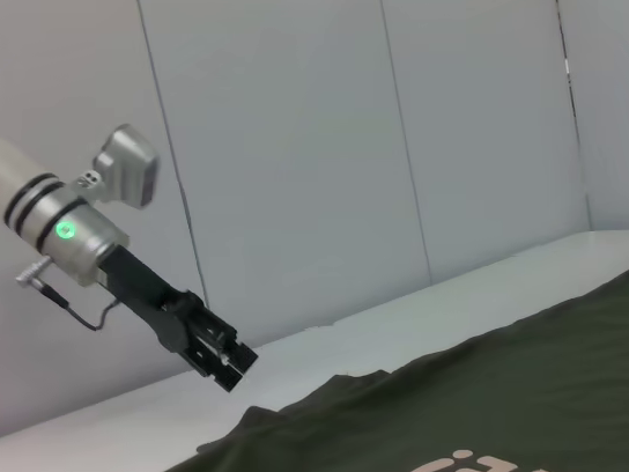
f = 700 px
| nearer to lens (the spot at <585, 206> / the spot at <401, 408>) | the spot at <401, 408> |
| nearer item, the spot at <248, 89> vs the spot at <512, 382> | the spot at <512, 382> |
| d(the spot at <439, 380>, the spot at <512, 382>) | 6.9cm |
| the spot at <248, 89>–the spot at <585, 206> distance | 69.9cm |
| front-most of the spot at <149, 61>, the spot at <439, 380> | the spot at <439, 380> |
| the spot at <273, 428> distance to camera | 57.3cm |
